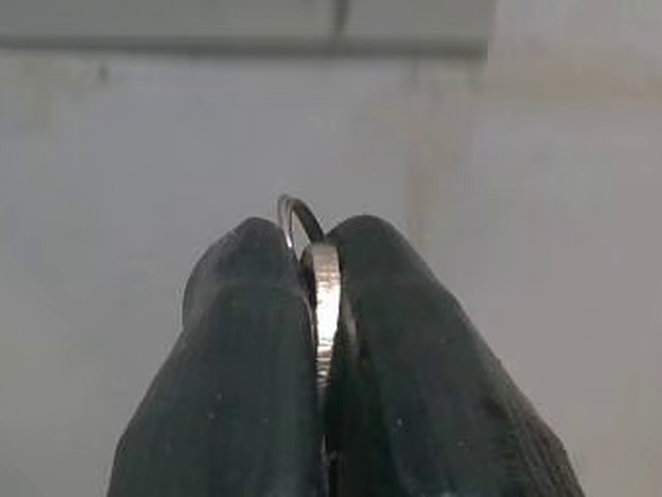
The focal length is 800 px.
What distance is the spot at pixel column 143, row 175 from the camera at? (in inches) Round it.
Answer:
Its depth is about 18 in.
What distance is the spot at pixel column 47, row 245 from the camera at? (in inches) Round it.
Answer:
Its depth is about 19 in.
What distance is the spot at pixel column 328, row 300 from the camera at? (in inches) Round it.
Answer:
Its depth is about 3 in.
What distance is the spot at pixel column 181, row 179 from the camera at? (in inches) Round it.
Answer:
Its depth is about 18 in.
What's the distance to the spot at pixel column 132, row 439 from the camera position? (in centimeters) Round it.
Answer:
6 cm from the camera.
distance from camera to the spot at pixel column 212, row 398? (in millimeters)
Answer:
The camera is 64 mm from the spot at pixel column 212, row 398.
